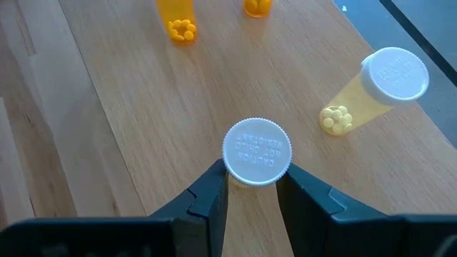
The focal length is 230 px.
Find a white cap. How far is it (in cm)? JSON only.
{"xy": [255, 147], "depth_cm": 9.0}
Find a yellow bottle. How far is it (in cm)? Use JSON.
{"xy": [389, 84], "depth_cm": 9.6}
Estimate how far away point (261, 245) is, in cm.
13.3
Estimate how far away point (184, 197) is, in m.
0.07
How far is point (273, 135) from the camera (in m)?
0.09
